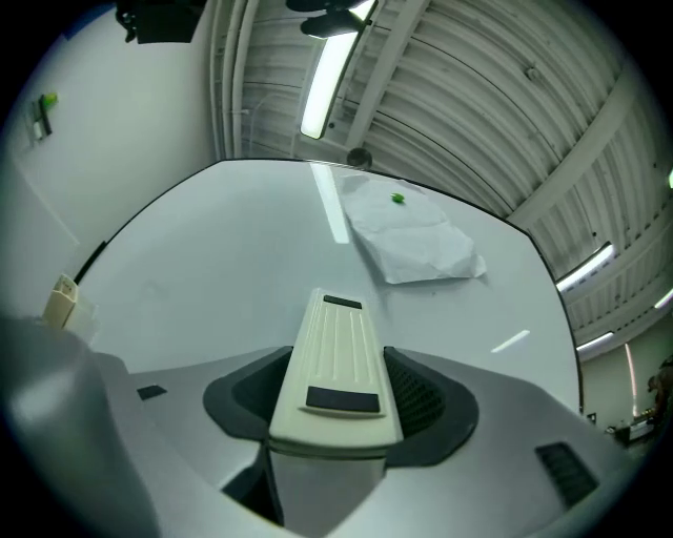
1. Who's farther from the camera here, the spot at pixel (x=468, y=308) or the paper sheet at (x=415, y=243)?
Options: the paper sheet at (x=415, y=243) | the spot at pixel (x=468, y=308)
the paper sheet at (x=415, y=243)
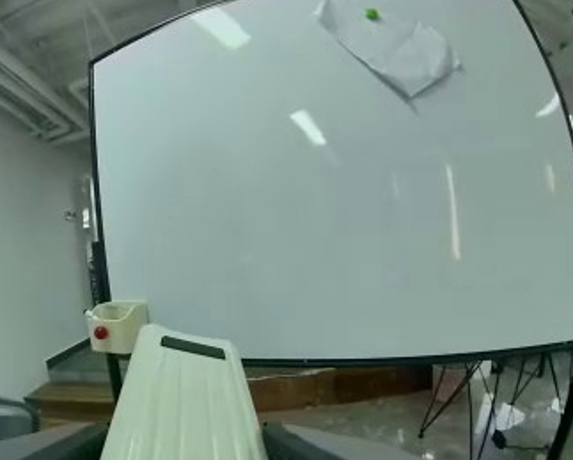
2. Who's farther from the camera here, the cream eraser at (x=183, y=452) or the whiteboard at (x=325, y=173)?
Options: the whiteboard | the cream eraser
the whiteboard
